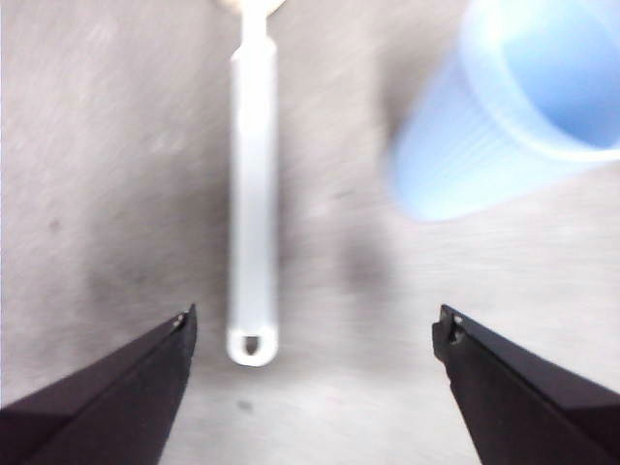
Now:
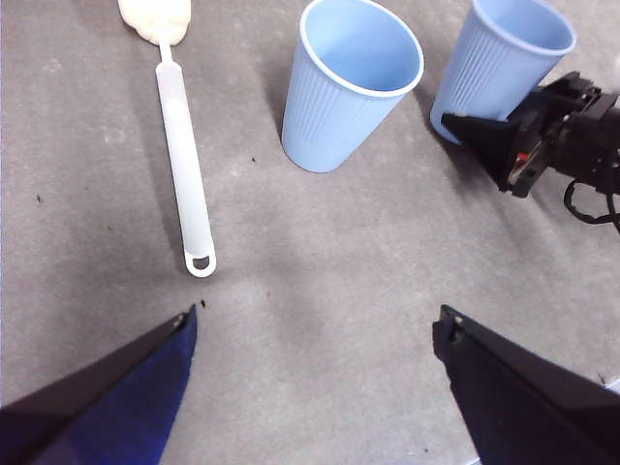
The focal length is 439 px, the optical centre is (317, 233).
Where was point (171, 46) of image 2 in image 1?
[266, 12]
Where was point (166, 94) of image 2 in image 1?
[243, 91]
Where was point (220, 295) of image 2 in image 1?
[270, 396]
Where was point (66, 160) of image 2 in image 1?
[99, 170]
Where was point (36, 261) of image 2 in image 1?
[38, 315]
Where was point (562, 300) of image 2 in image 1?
out of view
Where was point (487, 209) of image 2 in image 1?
out of view
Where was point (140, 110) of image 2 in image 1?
[208, 106]
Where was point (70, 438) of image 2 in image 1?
on the gripper
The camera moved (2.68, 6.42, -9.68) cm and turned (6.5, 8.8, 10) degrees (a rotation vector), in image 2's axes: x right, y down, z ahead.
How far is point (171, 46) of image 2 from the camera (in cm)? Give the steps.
Same point in image 1: (266, 12)
Lens distortion: small
Without the rotation = (266, 12) rotated by (-6.5, -8.8, -10) degrees = (167, 82)
Shift in y = 82 - 46 = 36 px
Pixels from centre = 82 - 233 = -151 px
Depth = (focal length * move down - pixels from centre * move ahead) / shift = (439 * 6.42 - (-151) * (-9.68)) / 36 = (2818.38 - 1461.68) / 36 = 1356.7 / 36 = 37.7 cm
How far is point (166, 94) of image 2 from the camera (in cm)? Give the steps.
Same point in image 1: (243, 91)
Lens distortion: small
Without the rotation = (243, 91) rotated by (-6.5, -8.8, -10) degrees = (155, 160)
Shift in y = 160 - 94 = 66 px
Pixels from centre = 160 - 233 = -73 px
Depth = (focal length * move down - pixels from centre * move ahead) / shift = (439 * 6.42 - (-73) * (-9.68)) / 66 = (2818.38 - 706.64) / 66 = 2111.74 / 66 = 32.0 cm
